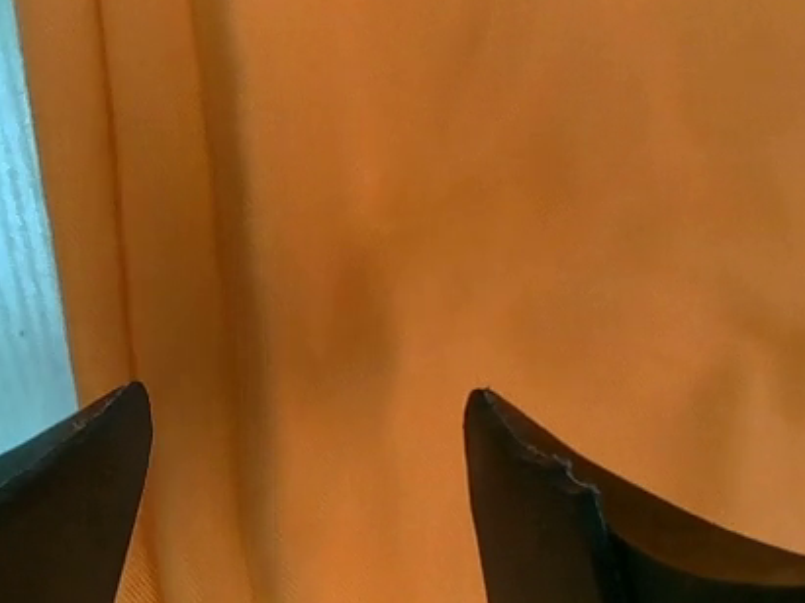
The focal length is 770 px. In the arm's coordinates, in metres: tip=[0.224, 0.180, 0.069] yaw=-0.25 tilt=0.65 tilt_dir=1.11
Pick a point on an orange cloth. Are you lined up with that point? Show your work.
Orange cloth: pixel (574, 126)
Going straight down, the gripper lands at: (283, 337)
Gap right in the picture ≈ 0.074 m
Gap up in the picture ≈ 0.053 m
Picture right, in the arm's axes = (cos(yaw), sin(yaw)) = (cos(-0.25), sin(-0.25)) = (0.969, -0.247)
Picture up, in the arm's axes = (-sin(yaw), cos(yaw)) = (0.247, 0.969)
Move = gap right × picture right + gap up × picture up = 0.074 × (0.969, -0.247) + 0.053 × (0.247, 0.969) = (0.085, 0.033) m
Goal = tip + move = (0.224, 0.180) + (0.085, 0.033) = (0.309, 0.213) m
Distance to move = √(0.085² + 0.033²) = 0.091 m
Lined up (within 0.02 m)? 0.091 ≥ 0.02, so no
